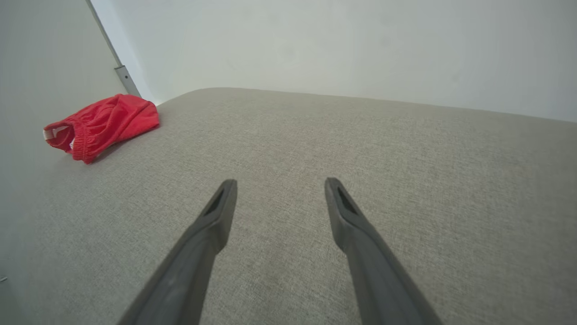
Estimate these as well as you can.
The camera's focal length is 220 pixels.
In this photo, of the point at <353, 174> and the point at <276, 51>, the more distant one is the point at <276, 51>.
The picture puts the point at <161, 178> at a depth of 0.25 metres.
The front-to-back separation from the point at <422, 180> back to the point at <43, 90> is 0.51 metres.
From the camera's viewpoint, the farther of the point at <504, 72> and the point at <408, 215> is the point at <504, 72>.
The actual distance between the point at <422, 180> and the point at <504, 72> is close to 0.38 metres.
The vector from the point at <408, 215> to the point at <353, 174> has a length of 0.06 metres.
